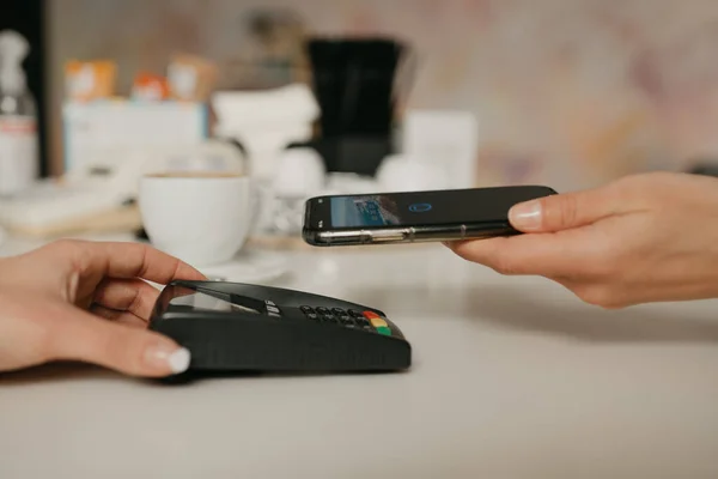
How distant is the black smartphone seen at (413, 214) from the white saucer seen at (249, 267)? Report lengths in millimetres. No need to be exact. Number only.
Answer: 195
Would you mind estimating how wide the white coffee cup seen at (198, 214) is? Report lengths in millimetres. No need to be exact. Number only.
Answer: 87
How far from the camera would you say the white saucer seen at (249, 267) is? Report lengths in millimetres. No need to be exact. Number only.
Answer: 815
Which one is less deep in the scene, the white coffee cup seen at (198, 214) or the black smartphone seen at (413, 214)?
Answer: black smartphone
How long is the black smartphone seen at (413, 214) please? Report lengths in millimetres. No need to be exact. Number only.
Answer: 152
